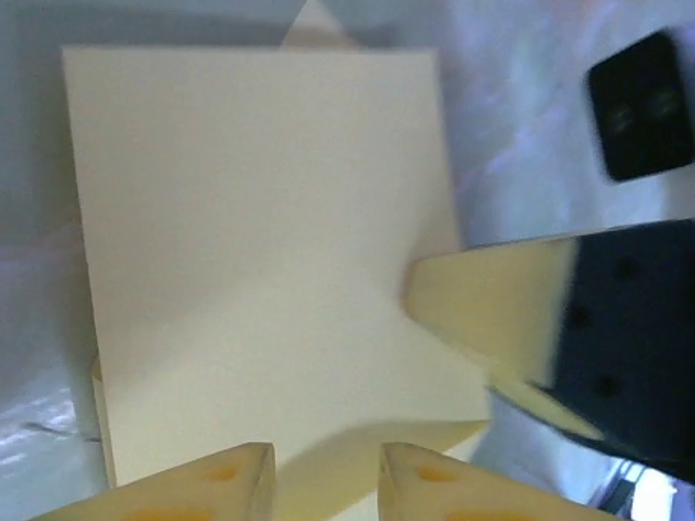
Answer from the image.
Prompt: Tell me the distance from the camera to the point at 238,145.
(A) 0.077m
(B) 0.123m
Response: B

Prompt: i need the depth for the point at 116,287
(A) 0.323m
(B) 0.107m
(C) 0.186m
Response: B

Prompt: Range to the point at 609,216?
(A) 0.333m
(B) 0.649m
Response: A

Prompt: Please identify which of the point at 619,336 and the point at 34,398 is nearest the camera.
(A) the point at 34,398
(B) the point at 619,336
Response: A

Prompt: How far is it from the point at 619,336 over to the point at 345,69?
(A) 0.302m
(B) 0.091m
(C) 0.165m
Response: B

